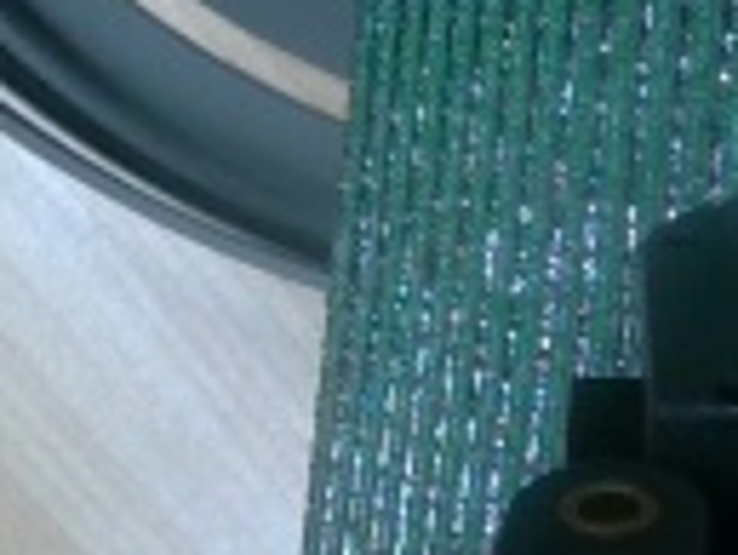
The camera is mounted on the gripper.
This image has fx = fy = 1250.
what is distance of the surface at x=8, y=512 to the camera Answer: About 263 mm
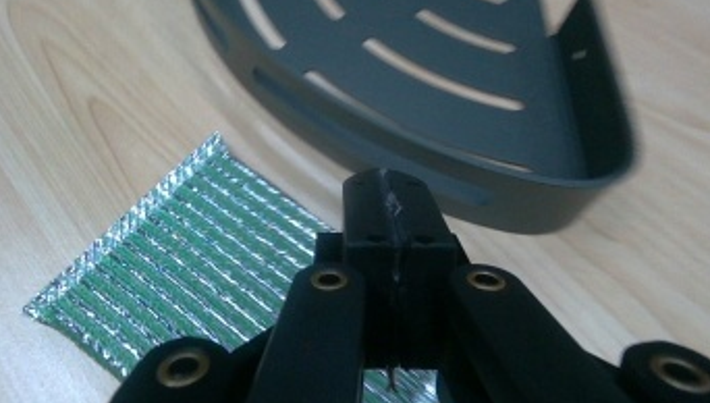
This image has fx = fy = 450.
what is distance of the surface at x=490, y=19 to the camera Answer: About 257 mm
